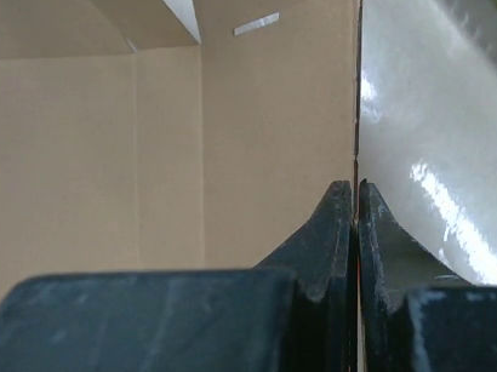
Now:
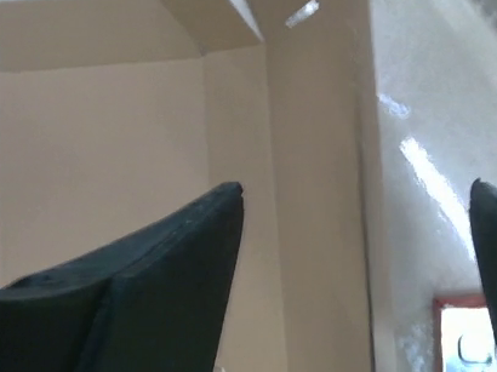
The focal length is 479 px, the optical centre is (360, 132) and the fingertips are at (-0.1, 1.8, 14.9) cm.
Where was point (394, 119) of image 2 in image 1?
[364, 124]
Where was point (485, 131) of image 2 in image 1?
[457, 135]
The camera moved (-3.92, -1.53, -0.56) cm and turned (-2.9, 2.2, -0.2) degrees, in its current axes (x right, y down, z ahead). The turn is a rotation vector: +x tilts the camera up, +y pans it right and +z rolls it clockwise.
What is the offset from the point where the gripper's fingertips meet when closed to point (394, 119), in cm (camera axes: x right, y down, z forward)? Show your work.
Match in image 1: (364, 124)
Lens distortion: small
Corrected for the turn = (364, 124) rotated by (2.9, -2.2, 0.2) degrees = (346, 100)
Shift in x = 346 − 394 = -48 px
Pixels from centre = 346 − 360 = -14 px
Depth = (focal length × move right − pixels from centre × move ahead) / shift = (479 × (-3.92) − (-14) × (-0.56)) / (-48) = (-1877.68 − 7.84) / (-48) = -1885.52 / (-48) = 39.3 cm
Right of the camera = (x − centre x) × depth / focal length = (394 − 360) × 39.3 / 479 = 2.8 cm
Down from the camera = (y − centre y) × depth / focal length = (119 − 132) × 39.3 / 479 = -1.1 cm
Offset = (right, down, depth) − fingertips = (2.8, -1.1, 39.3) − (-0.1, 1.8, 14.9) = (2.9, -2.9, 24.4) cm
Between the fingers? no
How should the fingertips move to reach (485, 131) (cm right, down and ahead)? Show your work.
Match in image 1: (457, 135)
Lens distortion: small
Corrected for the turn = (457, 135) rotated by (2.9, -2.2, 0.2) degrees = (438, 111)
Shift in x = 438 − 485 = -47 px
Pixels from centre = 438 − 360 = 78 px
Depth = (focal length × move right − pixels from centre × move ahead) / shift = (479 × (-3.92) − 78 × (-0.56)) / (-47) = (-1877.68 − (-43.68)) / (-47) = -1834 / (-47) = 39.0 cm
Right of the camera = (x − centre x) × depth / focal length = (485 − 360) × 39.0 / 479 = 10.2 cm
Down from the camera = (y − centre y) × depth / focal length = (131 − 132) × 39.0 / 479 = -0.1 cm
Offset = (right, down, depth) − fingertips = (10.2, -0.1, 39.0) − (-0.1, 1.8, 14.9) = (10.3, -1.9, 24.1) cm
Between the fingers? no
